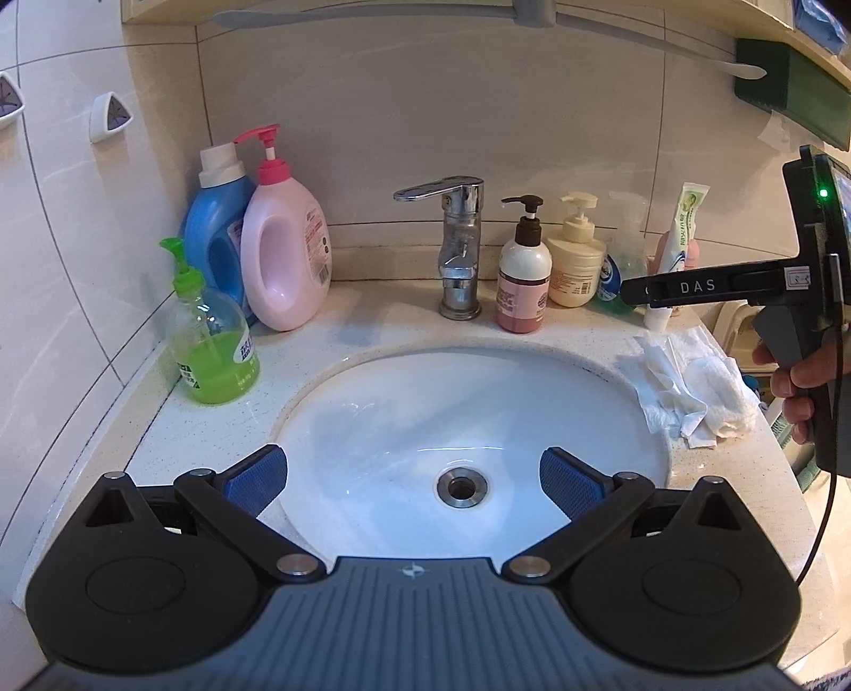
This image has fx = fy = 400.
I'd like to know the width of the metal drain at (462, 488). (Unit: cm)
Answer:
~6.4cm
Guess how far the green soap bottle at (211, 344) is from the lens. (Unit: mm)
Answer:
~338mm
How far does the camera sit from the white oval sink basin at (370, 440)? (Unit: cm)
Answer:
~46.0cm
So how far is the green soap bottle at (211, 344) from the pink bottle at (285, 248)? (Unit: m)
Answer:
~0.133m
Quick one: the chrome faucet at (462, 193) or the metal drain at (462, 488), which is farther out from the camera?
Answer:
The metal drain
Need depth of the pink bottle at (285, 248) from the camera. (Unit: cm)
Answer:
~40.2cm
